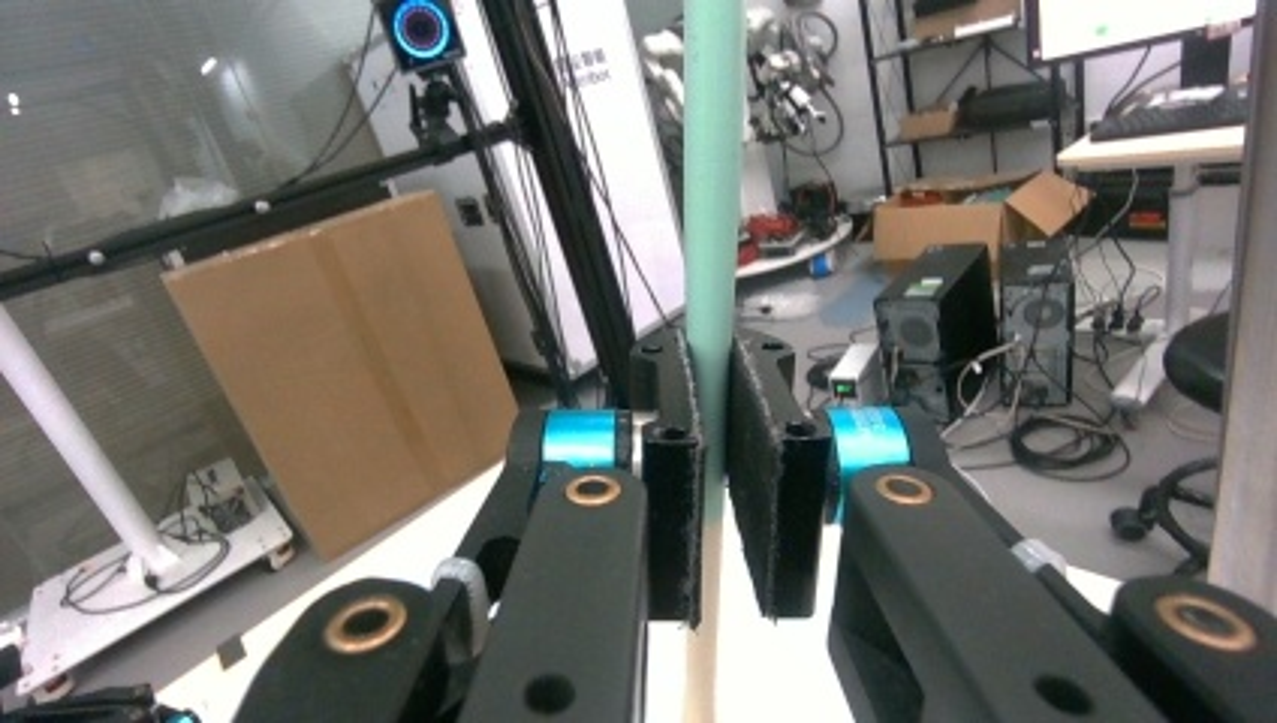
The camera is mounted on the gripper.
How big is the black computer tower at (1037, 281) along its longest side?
About 0.426 meters, I think.
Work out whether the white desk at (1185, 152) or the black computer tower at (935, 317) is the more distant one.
The black computer tower, I'd say.
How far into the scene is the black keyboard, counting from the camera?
I'd say 1.254 meters.
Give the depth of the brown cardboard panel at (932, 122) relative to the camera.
Its depth is about 2.825 meters.
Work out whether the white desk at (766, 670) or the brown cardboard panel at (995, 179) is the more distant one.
The brown cardboard panel is more distant.
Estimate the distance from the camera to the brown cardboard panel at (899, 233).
Depth: 2.586 meters.
